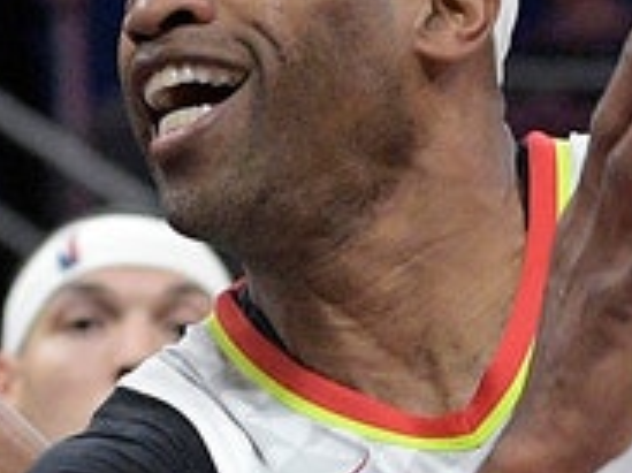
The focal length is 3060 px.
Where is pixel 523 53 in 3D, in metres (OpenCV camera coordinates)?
(0.64, -0.57, 9.48)

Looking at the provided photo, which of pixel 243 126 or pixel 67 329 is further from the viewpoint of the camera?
pixel 67 329

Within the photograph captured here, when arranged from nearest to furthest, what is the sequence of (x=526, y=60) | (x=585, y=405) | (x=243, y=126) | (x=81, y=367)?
(x=585, y=405) < (x=243, y=126) < (x=81, y=367) < (x=526, y=60)

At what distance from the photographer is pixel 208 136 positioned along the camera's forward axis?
10.7 feet

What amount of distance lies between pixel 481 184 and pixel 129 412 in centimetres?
47

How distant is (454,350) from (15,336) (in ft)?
7.25

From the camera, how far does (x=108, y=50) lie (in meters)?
10.0

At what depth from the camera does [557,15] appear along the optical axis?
34.5 ft

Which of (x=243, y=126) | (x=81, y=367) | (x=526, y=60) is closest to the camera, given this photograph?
(x=243, y=126)

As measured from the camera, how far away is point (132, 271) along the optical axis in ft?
17.3

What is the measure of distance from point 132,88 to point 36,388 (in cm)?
194

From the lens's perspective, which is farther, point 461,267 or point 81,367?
point 81,367

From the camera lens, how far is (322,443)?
3.23m

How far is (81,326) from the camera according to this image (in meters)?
5.27

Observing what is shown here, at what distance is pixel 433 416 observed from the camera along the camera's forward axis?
3.26m

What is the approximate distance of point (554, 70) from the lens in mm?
9236

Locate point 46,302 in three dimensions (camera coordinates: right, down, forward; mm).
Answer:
(-468, 114, 5332)

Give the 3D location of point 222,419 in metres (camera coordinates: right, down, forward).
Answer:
(-0.10, 0.20, 3.28)

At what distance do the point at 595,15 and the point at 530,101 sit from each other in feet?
5.58

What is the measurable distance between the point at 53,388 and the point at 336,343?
6.19ft

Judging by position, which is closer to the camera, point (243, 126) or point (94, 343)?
point (243, 126)

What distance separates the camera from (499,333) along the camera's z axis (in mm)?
3332

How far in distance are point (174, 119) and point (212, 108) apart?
0.14 feet
